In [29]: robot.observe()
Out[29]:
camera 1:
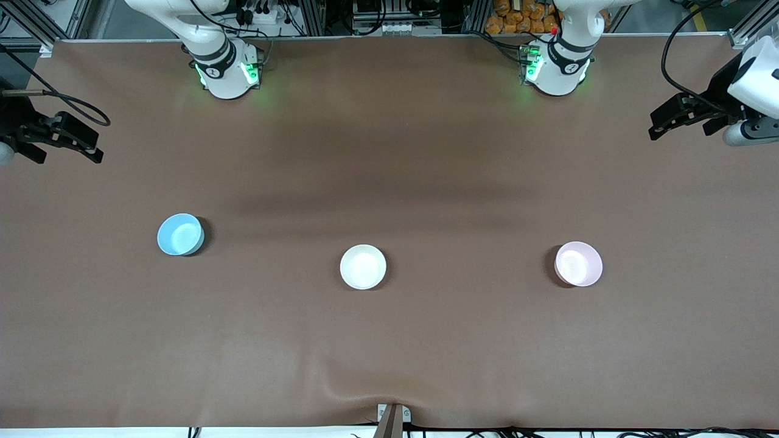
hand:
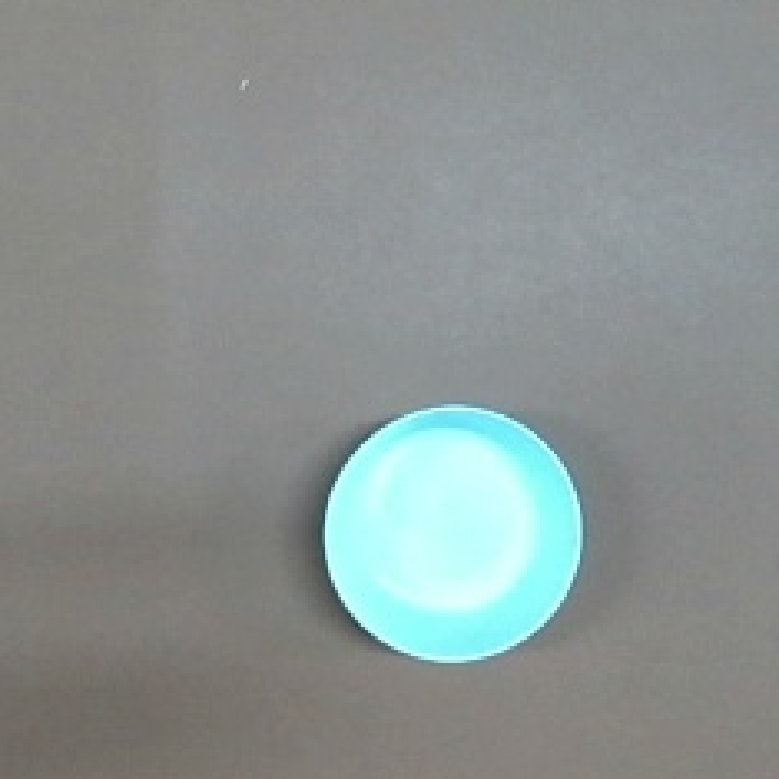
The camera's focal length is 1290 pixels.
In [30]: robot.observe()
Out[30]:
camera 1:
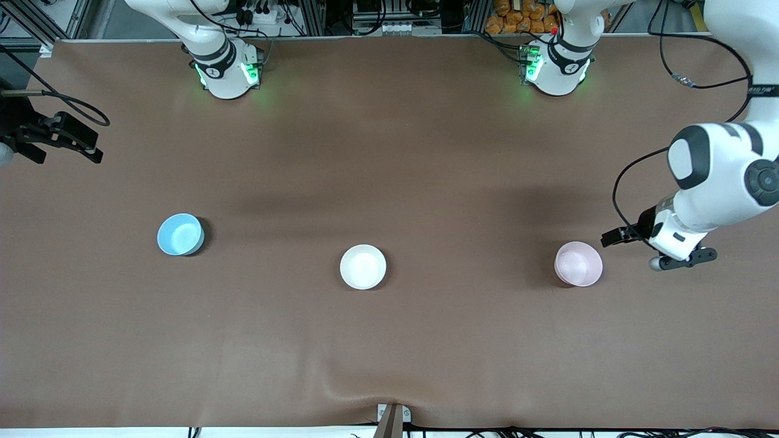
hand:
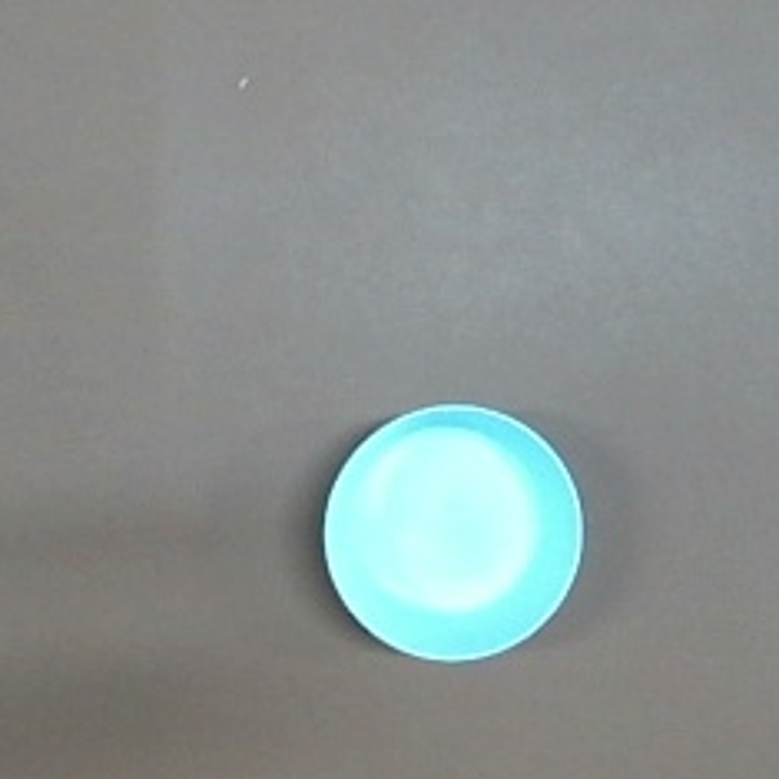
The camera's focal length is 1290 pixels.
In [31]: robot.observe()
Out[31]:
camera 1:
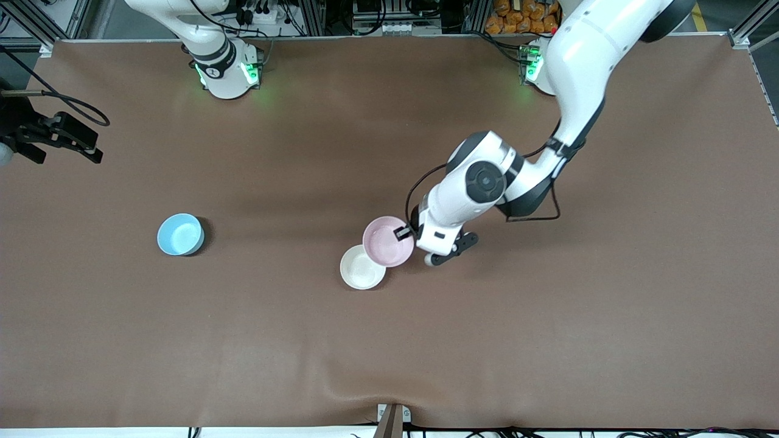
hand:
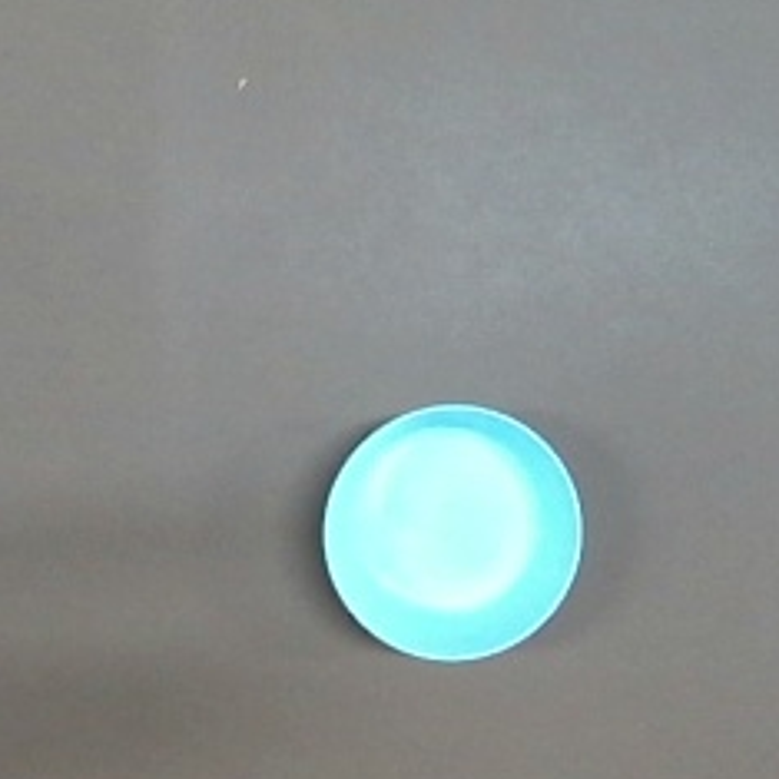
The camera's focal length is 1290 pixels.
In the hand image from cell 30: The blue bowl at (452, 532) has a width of 12.5 cm.
